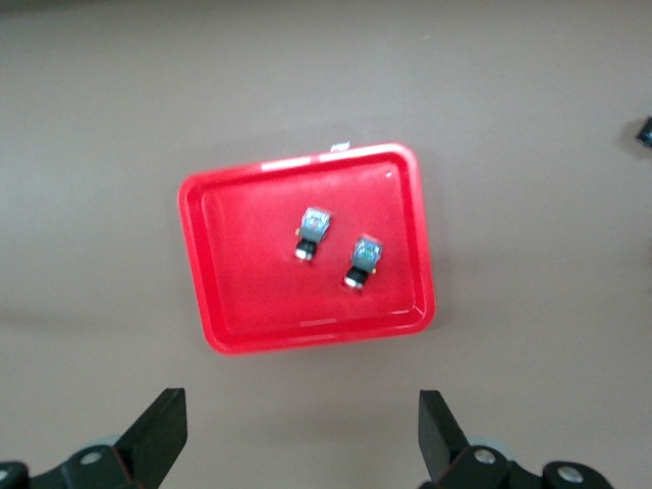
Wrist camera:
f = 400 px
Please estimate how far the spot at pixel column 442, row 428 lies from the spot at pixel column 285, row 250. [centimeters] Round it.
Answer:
About 47 cm.
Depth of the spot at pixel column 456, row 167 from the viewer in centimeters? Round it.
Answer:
About 54 cm.
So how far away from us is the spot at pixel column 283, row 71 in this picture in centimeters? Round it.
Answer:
About 54 cm.
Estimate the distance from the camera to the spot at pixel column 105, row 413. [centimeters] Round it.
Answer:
Close to 63 cm.
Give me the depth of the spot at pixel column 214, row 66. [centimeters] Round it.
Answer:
Depth: 55 cm.
